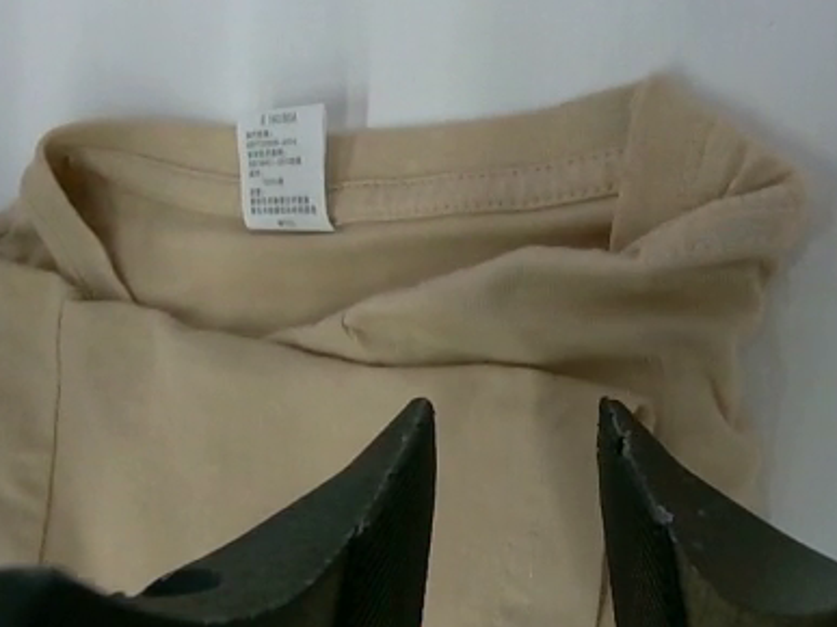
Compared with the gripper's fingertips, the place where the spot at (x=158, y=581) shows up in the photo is lower.
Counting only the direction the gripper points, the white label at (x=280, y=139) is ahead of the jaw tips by 10.6 centimeters.
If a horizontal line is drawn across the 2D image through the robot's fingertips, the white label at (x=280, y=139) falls above it.
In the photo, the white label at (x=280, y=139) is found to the left of the gripper.
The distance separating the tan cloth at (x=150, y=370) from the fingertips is 15.5 centimeters.
